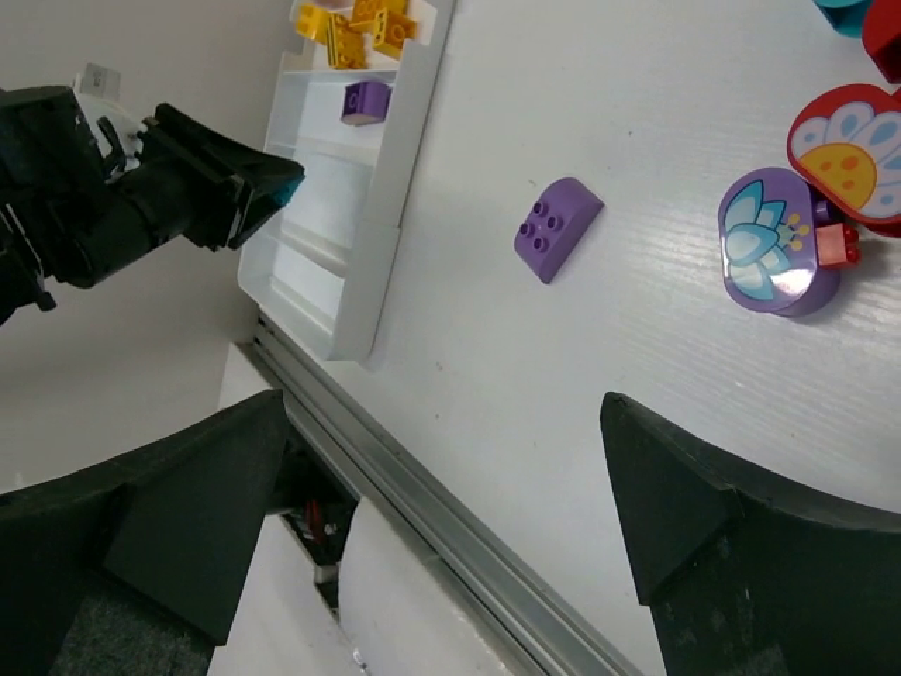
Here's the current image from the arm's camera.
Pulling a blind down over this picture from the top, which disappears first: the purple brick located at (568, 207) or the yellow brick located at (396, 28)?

The yellow brick

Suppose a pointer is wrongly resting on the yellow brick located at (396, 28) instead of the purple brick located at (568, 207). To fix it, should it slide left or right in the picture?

Right

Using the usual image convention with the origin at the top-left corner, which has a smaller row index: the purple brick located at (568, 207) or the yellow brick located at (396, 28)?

The yellow brick

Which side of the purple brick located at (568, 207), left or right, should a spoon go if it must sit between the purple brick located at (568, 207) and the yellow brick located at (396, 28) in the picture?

Left

